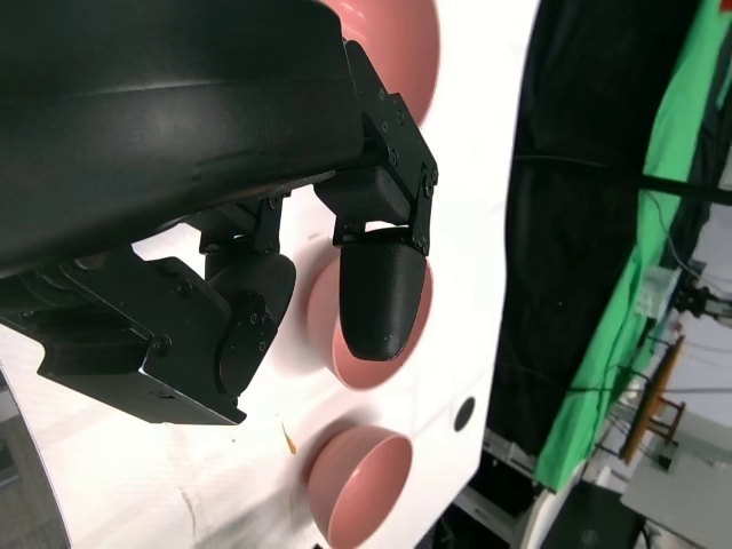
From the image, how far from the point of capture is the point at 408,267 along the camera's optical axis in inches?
5.24

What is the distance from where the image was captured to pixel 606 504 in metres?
1.377

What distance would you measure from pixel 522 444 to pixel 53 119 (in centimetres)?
126.0

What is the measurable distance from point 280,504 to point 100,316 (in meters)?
0.396

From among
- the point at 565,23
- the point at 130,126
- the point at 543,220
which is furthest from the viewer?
the point at 543,220

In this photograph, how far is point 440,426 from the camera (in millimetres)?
652

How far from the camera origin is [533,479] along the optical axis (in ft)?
3.857

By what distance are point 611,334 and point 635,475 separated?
74.0 centimetres

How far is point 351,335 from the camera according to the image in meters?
0.136

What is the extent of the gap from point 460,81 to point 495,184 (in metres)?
0.157

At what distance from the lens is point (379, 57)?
0.322 metres

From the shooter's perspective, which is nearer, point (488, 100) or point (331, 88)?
point (331, 88)

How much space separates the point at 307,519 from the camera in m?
0.459

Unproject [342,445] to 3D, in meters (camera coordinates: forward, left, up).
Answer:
(0.407, 0.027, -0.154)

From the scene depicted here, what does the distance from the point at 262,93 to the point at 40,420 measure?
248 millimetres

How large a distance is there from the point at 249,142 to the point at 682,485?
1702 mm

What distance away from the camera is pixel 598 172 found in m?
0.817

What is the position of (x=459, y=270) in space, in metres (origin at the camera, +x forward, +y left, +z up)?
(0.543, -0.104, 0.005)

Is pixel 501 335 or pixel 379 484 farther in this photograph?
pixel 501 335

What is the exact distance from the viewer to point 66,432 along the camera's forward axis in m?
0.245

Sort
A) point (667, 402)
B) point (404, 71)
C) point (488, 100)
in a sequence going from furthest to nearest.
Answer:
point (667, 402) → point (488, 100) → point (404, 71)

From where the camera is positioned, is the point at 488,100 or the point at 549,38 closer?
the point at 488,100

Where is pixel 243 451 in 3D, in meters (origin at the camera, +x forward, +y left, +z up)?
(0.356, 0.102, -0.139)
